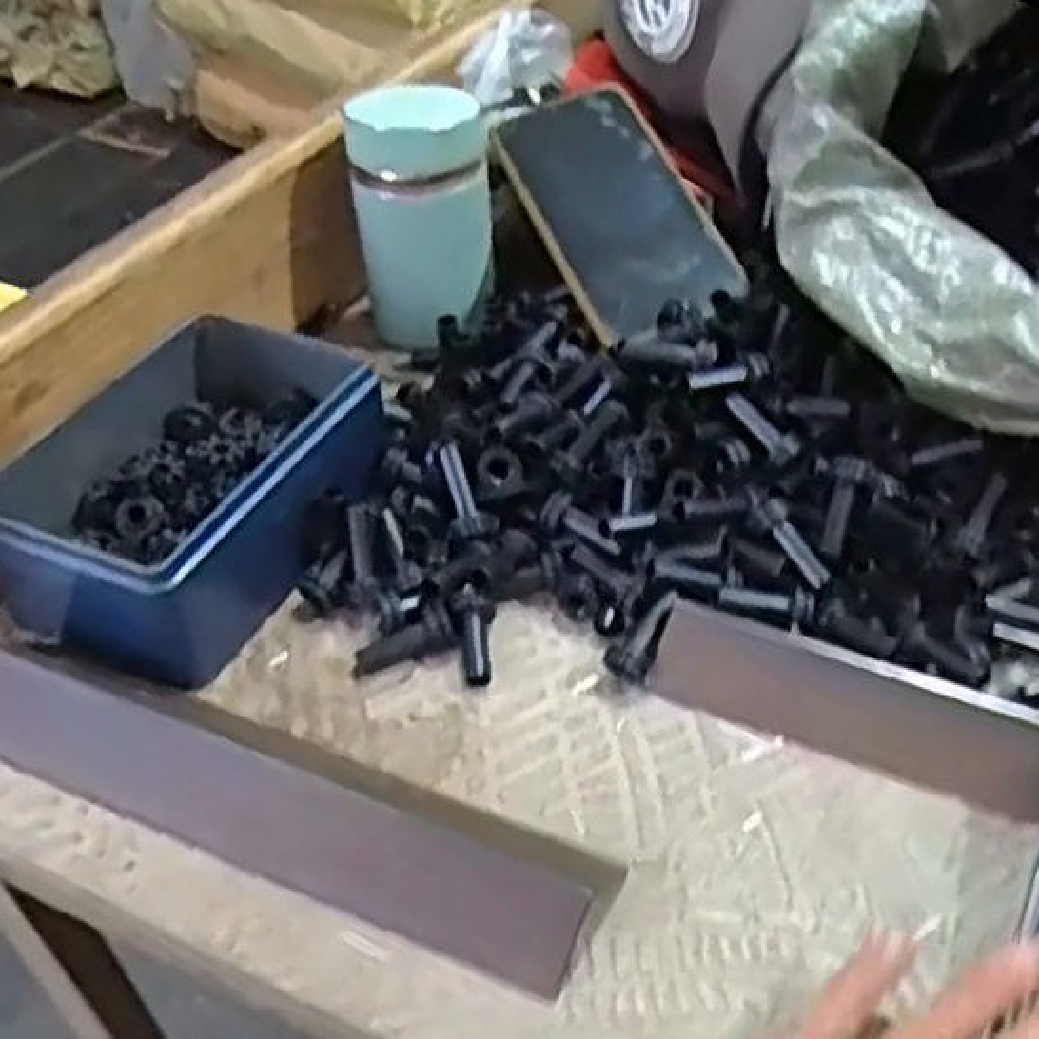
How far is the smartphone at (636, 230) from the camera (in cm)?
60.3
